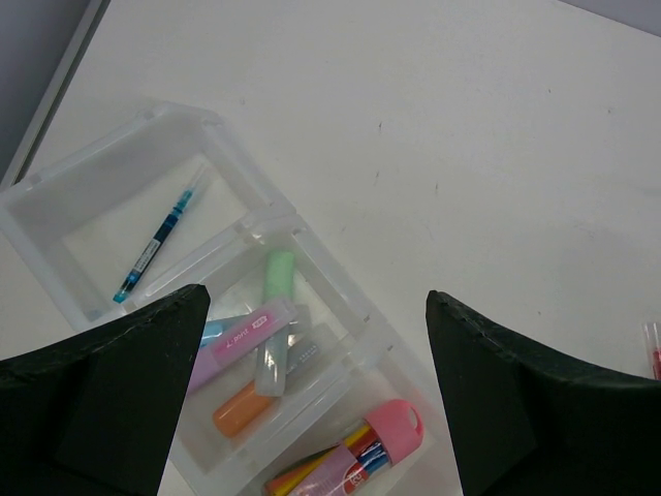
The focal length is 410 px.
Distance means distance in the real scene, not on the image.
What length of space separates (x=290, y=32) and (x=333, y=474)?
1.397ft

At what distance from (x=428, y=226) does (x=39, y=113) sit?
15.17 inches

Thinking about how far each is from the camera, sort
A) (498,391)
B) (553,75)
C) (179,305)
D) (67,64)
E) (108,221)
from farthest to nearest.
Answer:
(553,75)
(67,64)
(108,221)
(179,305)
(498,391)

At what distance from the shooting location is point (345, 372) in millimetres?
279

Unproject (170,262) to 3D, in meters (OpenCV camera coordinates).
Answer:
(-0.138, 0.010, 0.349)

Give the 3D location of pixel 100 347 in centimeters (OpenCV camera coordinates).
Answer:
(-5.0, 2.1, 8.7)

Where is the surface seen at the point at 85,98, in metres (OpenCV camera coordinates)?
(-0.229, -0.143, 0.375)

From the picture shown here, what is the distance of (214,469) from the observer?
0.250 m

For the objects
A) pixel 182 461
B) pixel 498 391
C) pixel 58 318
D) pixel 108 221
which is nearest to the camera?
pixel 498 391

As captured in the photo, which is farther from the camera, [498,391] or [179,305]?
[179,305]

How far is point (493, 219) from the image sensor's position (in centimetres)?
42.1

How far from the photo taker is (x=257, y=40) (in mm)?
425

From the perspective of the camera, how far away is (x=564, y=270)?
16.57 inches

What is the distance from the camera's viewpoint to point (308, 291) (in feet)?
1.191

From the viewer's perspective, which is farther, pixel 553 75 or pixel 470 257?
pixel 553 75

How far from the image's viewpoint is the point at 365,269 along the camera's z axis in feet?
1.253

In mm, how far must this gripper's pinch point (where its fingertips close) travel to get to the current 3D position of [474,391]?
67

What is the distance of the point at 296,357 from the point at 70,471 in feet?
0.888

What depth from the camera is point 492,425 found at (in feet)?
0.293

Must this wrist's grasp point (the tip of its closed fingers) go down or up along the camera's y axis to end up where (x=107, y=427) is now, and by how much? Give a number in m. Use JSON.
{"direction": "down", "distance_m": 0.021}

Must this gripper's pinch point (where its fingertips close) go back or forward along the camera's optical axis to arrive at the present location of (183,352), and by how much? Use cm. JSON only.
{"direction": "back", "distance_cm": 1.9}

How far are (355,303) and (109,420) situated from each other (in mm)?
252

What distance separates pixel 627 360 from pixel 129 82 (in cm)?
56.6

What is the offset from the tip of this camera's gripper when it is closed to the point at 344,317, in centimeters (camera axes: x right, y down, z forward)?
(1.8, 3.9, 19.7)

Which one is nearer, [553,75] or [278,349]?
[278,349]

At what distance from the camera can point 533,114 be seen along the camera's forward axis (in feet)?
1.532

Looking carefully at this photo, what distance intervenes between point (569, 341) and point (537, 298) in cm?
5.2
